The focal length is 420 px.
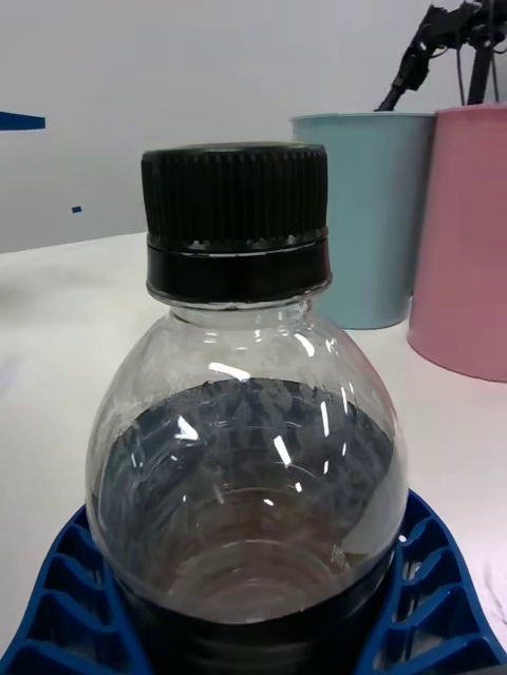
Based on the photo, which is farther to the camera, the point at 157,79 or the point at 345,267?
the point at 157,79

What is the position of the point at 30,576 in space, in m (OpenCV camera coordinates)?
(-0.111, 0.120, 0.208)

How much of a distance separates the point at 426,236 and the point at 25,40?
128.0 cm

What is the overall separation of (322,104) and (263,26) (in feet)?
1.375

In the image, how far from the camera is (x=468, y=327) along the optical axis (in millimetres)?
366

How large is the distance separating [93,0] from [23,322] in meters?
1.179

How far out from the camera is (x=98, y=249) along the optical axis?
0.841 meters

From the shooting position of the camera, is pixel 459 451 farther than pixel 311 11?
No

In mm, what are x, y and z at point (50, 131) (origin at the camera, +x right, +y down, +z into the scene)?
(-592, -625, 1220)

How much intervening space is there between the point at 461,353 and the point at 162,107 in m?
1.394

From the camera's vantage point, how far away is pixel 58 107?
1.213 meters

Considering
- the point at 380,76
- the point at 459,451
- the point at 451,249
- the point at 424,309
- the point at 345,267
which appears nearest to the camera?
the point at 459,451

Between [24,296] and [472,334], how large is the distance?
56.8 cm

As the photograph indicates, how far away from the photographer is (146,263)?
74.6 cm

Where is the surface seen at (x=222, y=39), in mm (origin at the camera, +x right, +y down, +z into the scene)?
(-95, -1071, 1454)

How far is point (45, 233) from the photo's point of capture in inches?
51.82

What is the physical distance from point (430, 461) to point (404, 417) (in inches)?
1.97

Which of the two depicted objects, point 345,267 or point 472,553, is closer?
point 472,553

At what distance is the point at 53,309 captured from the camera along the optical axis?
21.44 inches

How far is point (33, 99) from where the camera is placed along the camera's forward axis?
1169 mm

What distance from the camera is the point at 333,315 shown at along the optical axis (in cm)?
47.7

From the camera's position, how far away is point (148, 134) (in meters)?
1.405

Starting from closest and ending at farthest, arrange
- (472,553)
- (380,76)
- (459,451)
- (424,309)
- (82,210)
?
(472,553) < (459,451) < (424,309) < (82,210) < (380,76)
